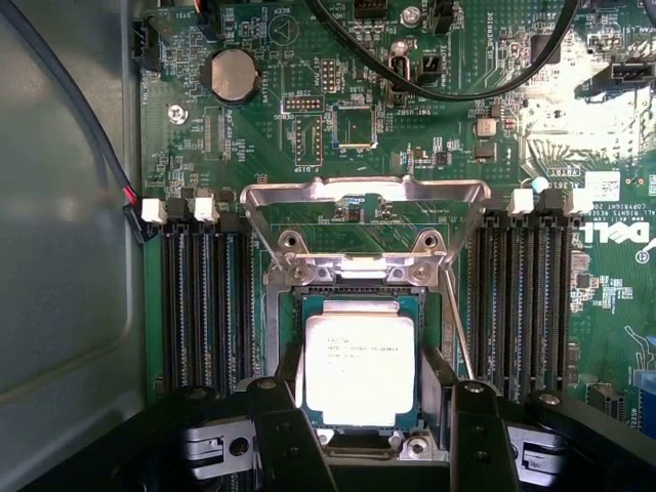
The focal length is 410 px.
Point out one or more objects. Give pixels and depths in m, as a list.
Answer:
- thin lever (457, 319): 0.161 m
- motherboard (338, 123): 0.164 m
- cpu (362, 369): 0.148 m

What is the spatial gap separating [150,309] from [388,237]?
0.344 ft

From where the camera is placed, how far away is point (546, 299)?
15.8 cm

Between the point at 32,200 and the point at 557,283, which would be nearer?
the point at 32,200

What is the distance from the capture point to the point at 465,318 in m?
0.16

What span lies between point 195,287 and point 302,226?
2.03 inches

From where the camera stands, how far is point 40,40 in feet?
0.38

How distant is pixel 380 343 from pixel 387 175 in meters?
0.07

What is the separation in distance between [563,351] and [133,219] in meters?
0.18

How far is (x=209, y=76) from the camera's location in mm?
161

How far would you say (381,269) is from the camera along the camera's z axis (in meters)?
0.16

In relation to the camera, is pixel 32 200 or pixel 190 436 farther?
pixel 32 200

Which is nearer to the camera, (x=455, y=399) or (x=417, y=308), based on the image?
(x=455, y=399)

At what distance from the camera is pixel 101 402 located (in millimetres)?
150

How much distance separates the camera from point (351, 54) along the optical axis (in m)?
0.16

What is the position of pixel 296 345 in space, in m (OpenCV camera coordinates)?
(-0.011, 0.035, 0.150)

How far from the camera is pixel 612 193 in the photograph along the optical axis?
158 mm

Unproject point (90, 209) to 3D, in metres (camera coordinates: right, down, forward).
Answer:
(-0.084, -0.015, 0.142)
